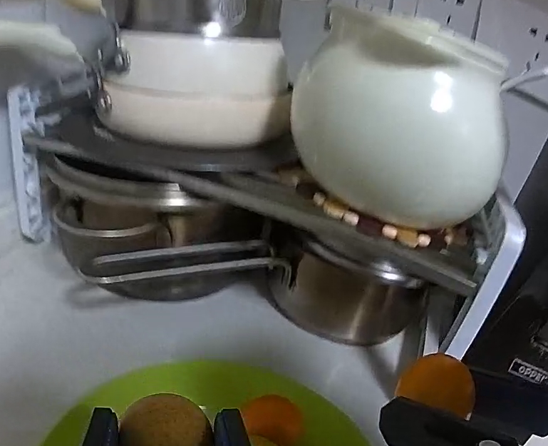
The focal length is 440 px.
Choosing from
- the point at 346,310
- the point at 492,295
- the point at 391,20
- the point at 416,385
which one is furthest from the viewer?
the point at 346,310

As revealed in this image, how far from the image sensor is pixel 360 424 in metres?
0.30

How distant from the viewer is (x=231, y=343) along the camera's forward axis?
1.128ft

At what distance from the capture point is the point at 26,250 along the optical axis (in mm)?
392

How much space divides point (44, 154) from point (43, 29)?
113 mm

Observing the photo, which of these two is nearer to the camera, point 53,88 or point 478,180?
point 478,180

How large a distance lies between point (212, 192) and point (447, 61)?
0.18 meters

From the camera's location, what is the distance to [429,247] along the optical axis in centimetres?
28.3

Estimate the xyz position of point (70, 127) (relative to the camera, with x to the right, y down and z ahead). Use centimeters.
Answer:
(-16.7, -8.8, 34.0)

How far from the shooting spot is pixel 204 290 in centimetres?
37.9

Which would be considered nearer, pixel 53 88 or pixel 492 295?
pixel 492 295

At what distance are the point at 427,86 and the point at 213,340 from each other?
0.25m

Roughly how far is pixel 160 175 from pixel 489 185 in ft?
0.74

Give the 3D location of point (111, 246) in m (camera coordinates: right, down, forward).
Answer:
(-0.124, 0.016, 0.319)

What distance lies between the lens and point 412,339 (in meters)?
0.40

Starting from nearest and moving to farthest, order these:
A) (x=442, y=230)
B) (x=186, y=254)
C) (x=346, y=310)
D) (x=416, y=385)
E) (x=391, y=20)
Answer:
(x=416, y=385), (x=391, y=20), (x=442, y=230), (x=186, y=254), (x=346, y=310)

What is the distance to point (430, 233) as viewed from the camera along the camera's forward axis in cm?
28.9

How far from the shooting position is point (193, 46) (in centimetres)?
29.7

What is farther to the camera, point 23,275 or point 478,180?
point 23,275

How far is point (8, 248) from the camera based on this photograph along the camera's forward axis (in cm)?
38.1

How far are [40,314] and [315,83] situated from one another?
11.02 inches

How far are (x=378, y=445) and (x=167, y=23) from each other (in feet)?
1.12

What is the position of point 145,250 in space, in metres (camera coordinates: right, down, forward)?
(-0.094, 0.019, 0.312)
